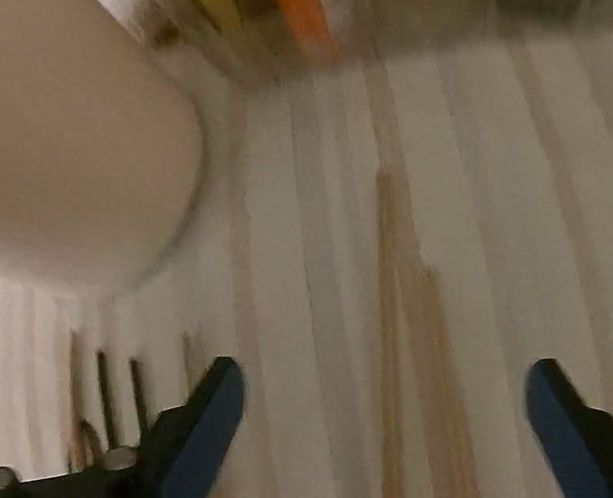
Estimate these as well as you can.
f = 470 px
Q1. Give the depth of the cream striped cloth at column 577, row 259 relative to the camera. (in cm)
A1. 18.6 cm

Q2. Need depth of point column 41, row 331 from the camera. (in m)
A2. 0.274 m

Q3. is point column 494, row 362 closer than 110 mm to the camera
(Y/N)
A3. N

